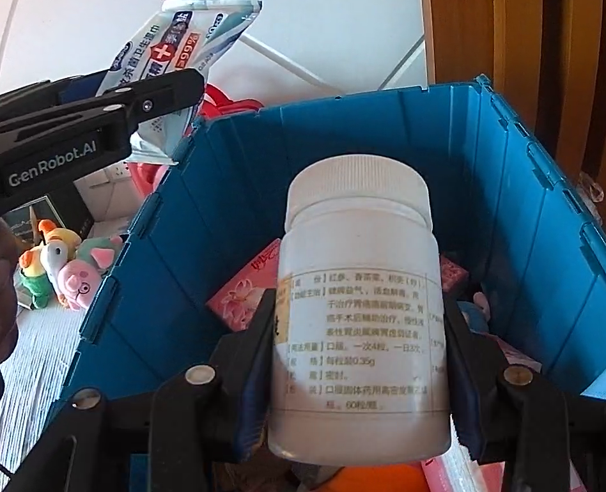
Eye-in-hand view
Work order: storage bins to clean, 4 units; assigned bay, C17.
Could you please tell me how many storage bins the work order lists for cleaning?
4 units
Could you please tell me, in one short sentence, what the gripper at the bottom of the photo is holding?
It is holding a white bottle with a ribbed cap.
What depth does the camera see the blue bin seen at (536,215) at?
310 mm
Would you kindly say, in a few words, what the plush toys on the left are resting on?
A pale, striped surface
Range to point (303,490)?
296 mm
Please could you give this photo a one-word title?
Sorting
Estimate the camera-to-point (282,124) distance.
522 mm
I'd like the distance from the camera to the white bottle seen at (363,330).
83 mm
